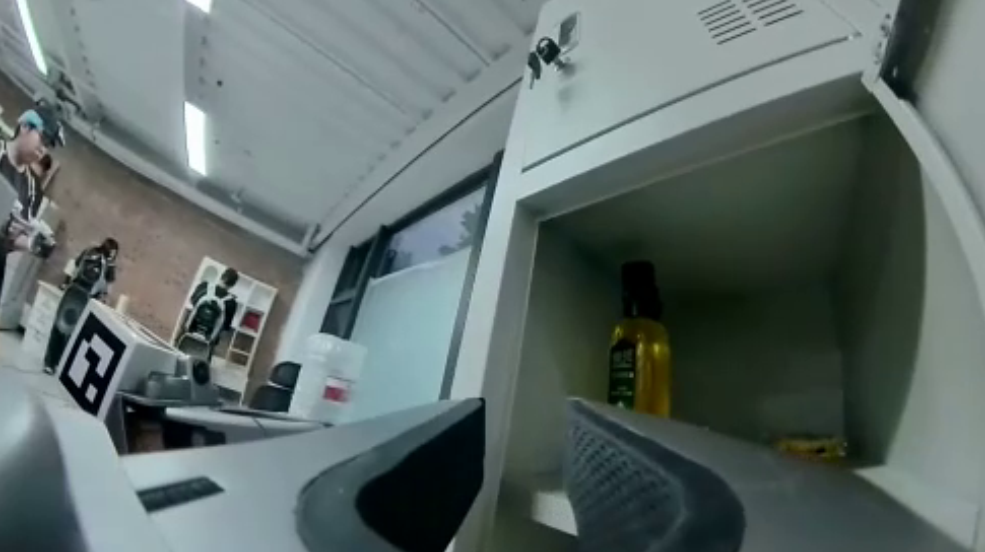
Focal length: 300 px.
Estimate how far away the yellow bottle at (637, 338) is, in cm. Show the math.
Real size ≈ 5.2 cm
Edges: (610, 338), (667, 338)
Size in pixels = 667 - 610 = 57 px
Depth = focal length * real size / size in pixels = 300 * 5.2 / 57 = 27.4 cm
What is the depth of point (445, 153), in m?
2.073
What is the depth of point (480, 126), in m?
1.821
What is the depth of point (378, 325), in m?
2.280
